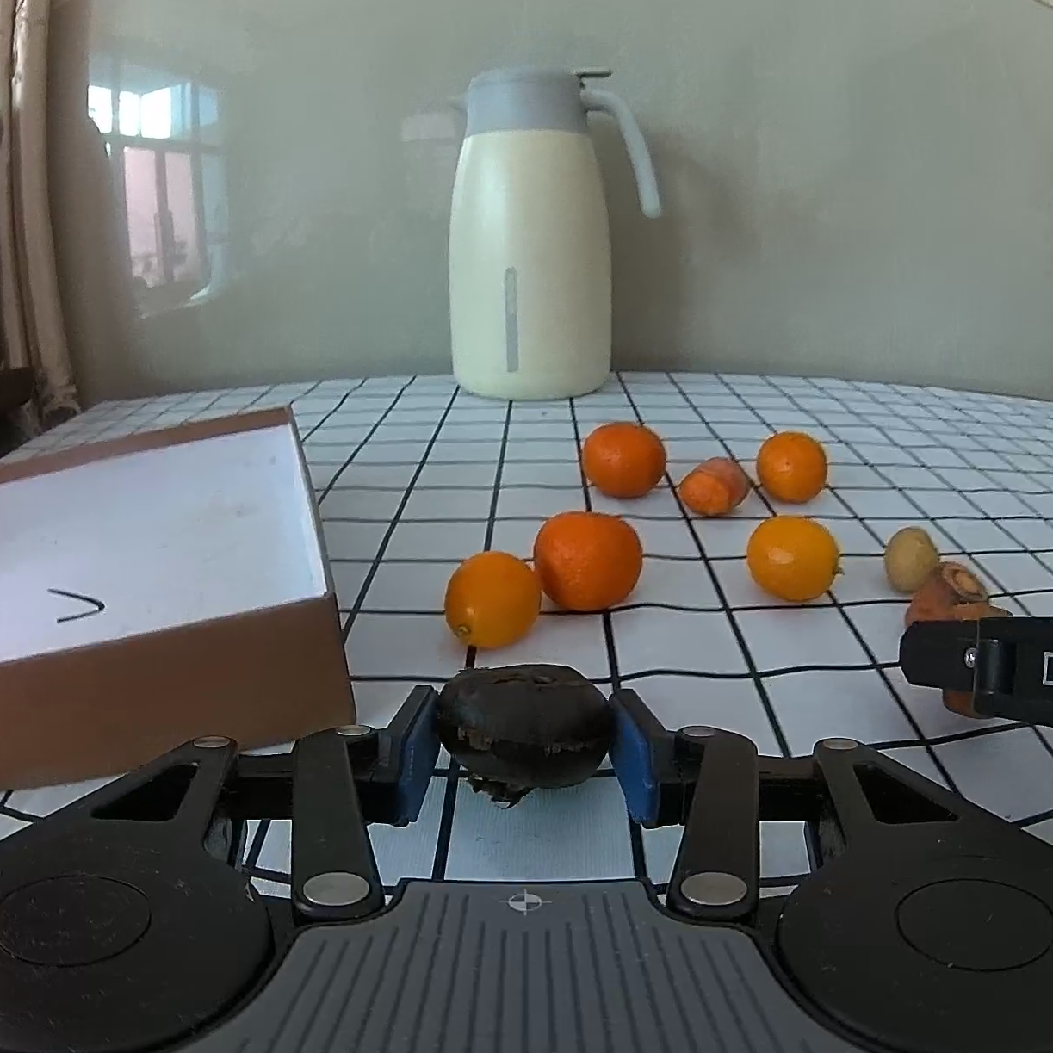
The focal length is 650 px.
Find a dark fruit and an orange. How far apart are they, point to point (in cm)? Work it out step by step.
Dark fruit: pixel (523, 728), depth: about 12.7 cm
Orange: pixel (585, 557), depth: about 22.3 cm
Gap across the image: about 3.9 cm
Depth gap = 22.3 - 12.7 = 9.6 cm
Distance = sqrt(gap across the image^2 + depth gap^2) = sqrt(3.9^2 + 9.6^2) = 10.4 cm
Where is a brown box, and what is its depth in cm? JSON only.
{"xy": [64, 616], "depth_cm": 22.7}
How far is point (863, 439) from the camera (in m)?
0.415
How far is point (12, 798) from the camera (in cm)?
14.0
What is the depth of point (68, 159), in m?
0.499
